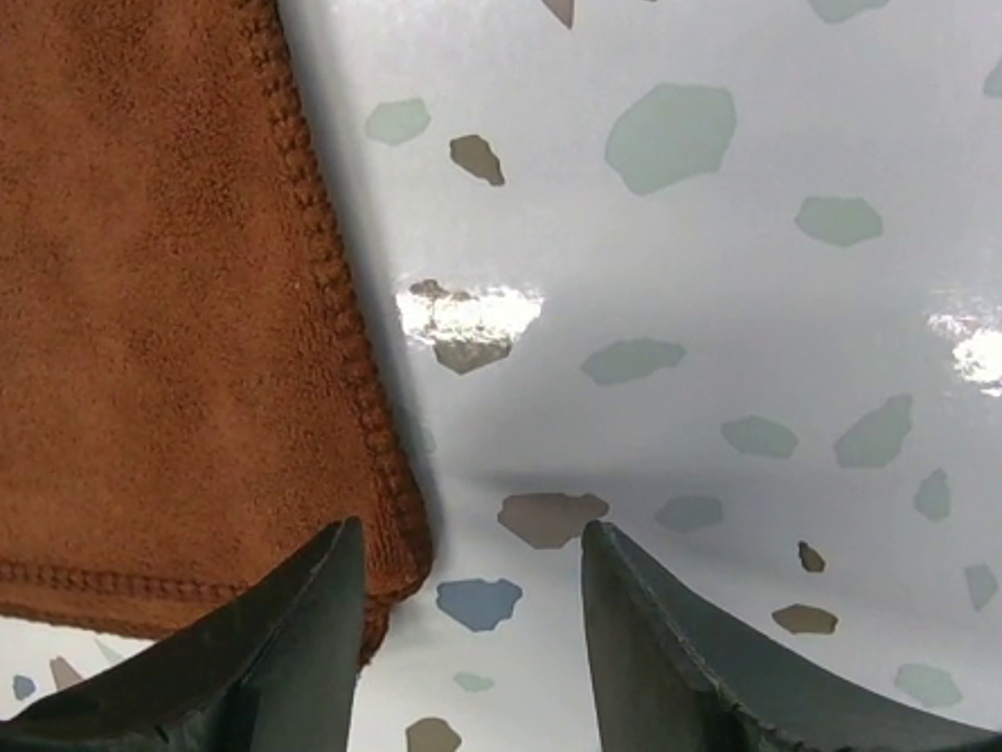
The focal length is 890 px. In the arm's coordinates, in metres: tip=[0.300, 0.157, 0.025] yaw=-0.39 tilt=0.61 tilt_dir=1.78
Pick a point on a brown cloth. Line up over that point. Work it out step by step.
Brown cloth: pixel (59, 372)
Where the gripper would land: (506, 500)
Offset right in the picture ≈ -0.094 m
Offset up in the picture ≈ 0.016 m
Picture right, in the arm's axes = (cos(yaw), sin(yaw)) = (cos(-0.39), sin(-0.39)) = (0.925, -0.380)
Picture up, in the arm's axes = (-sin(yaw), cos(yaw)) = (0.380, 0.925)
Move = offset right × picture right + offset up × picture up = -0.094 × (0.925, -0.380) + 0.016 × (0.380, 0.925) = (-0.081, 0.051) m
Goal = tip + move = (0.300, 0.157) + (-0.081, 0.051) = (0.219, 0.208) m
Distance to move = √((-0.081)² + 0.051²) = 0.096 m
Already lined up (within 0.02 m)? 0.096 ≥ 0.02, so no
